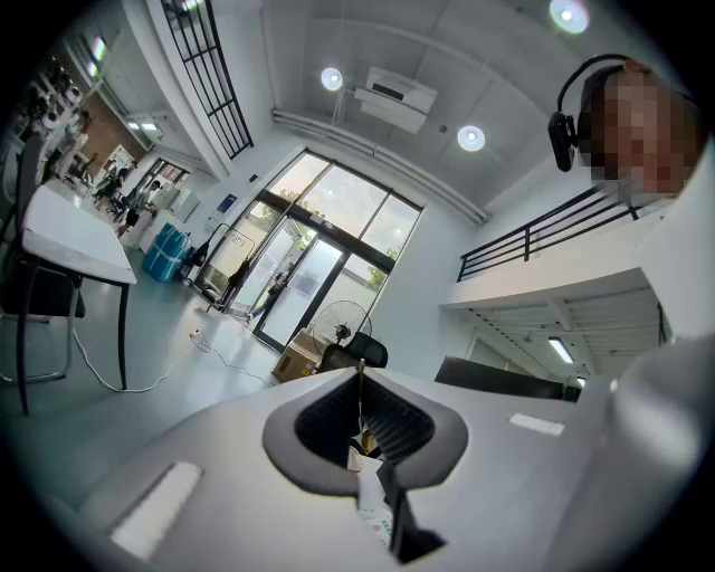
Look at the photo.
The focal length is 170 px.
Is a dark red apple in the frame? No
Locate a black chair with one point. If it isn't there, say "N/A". <355, 354>
